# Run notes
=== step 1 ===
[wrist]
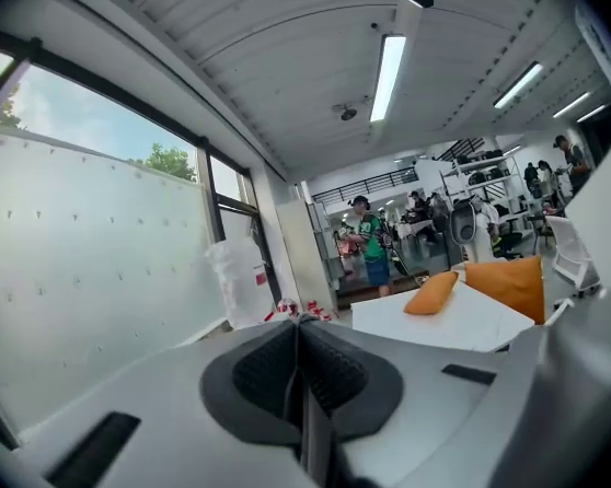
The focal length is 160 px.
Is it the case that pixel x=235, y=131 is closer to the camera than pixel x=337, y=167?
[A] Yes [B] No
A
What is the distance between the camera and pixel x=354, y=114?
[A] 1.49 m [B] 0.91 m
A
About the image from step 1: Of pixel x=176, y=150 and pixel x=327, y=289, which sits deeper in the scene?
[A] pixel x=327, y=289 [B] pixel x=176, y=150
A
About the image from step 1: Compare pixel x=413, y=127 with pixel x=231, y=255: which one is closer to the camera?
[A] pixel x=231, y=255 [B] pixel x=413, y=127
A
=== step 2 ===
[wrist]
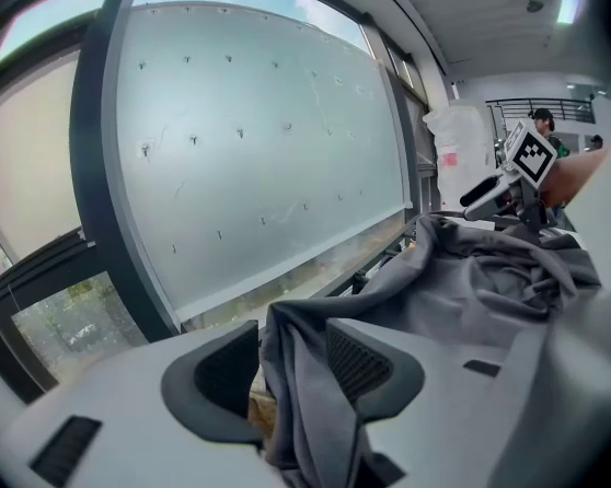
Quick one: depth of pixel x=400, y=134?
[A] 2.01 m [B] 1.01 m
B
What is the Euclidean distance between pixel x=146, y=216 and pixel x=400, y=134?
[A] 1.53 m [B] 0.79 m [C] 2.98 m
A
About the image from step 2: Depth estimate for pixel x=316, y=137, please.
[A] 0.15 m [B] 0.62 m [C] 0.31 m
B
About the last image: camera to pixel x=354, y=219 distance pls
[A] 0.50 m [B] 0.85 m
B
